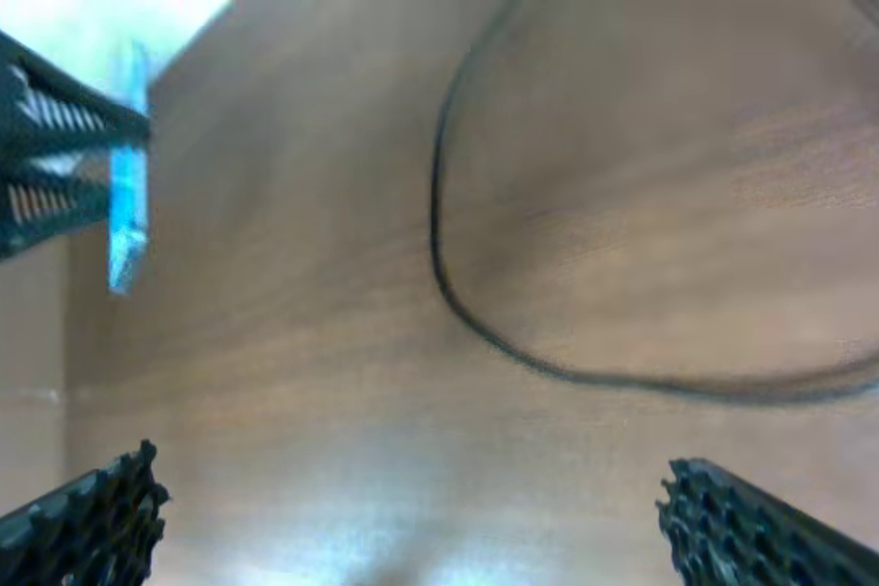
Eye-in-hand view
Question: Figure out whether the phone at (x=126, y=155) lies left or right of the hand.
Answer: Left.

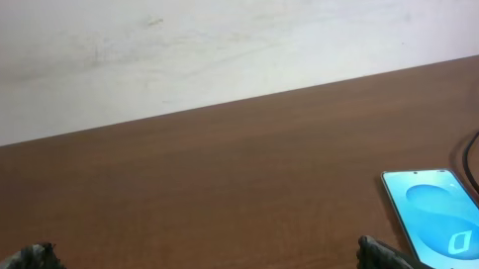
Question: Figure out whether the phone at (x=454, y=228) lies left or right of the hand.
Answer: Right.

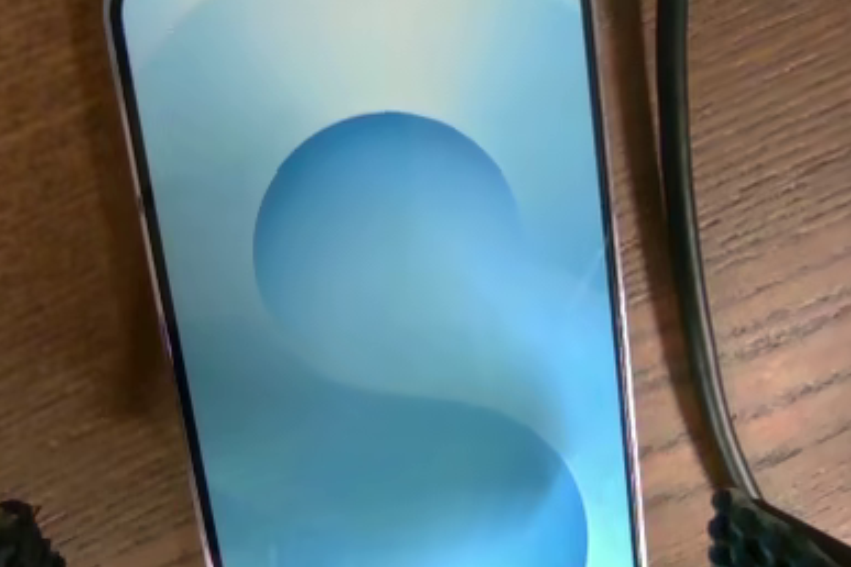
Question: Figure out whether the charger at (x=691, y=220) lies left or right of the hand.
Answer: Right.

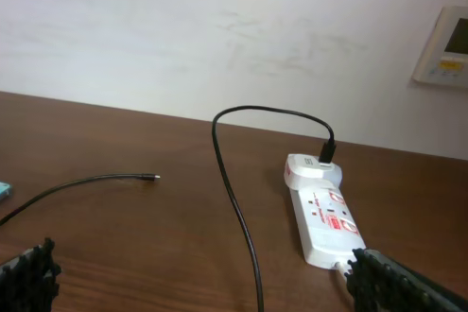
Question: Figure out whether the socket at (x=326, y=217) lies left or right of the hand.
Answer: Right.

